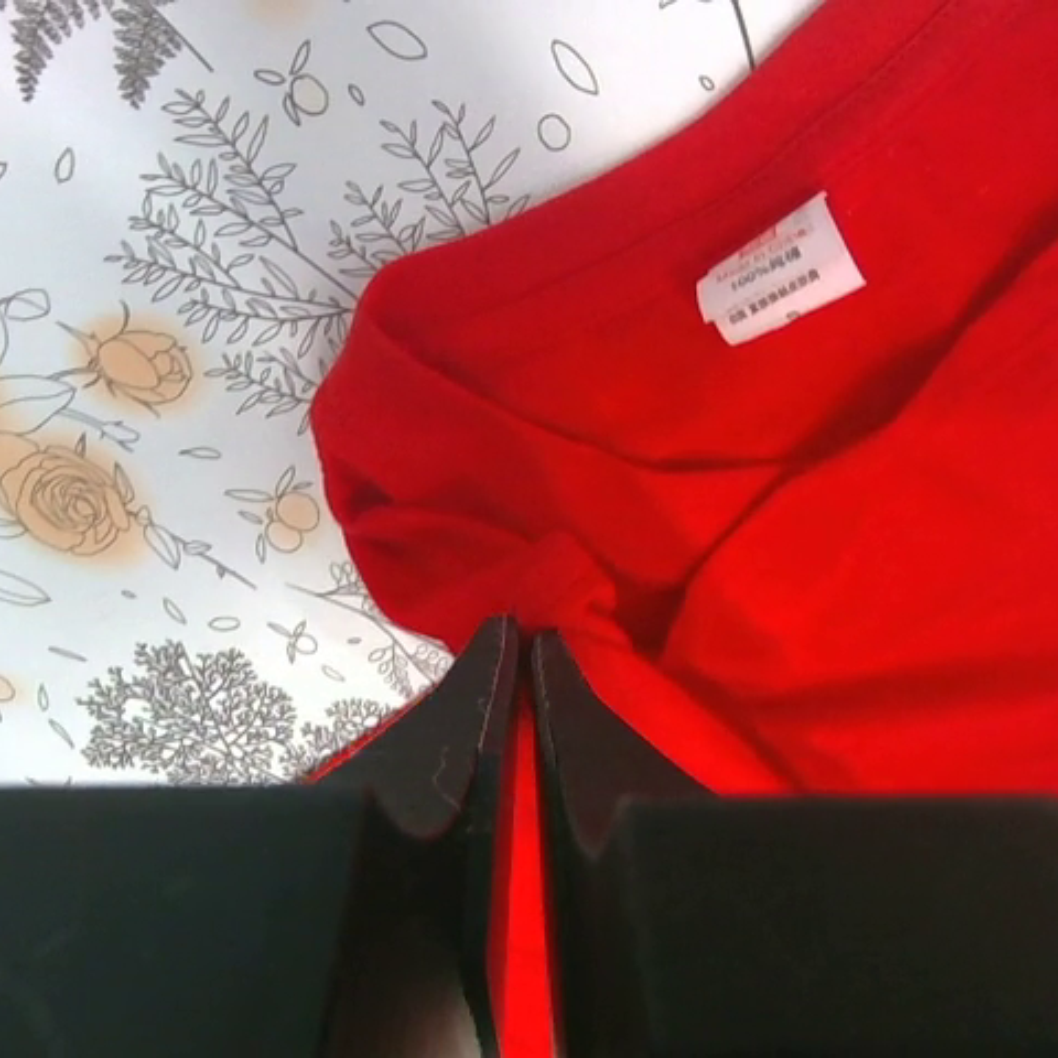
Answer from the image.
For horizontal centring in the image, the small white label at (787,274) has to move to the left.
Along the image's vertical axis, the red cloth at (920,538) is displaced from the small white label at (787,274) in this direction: down.
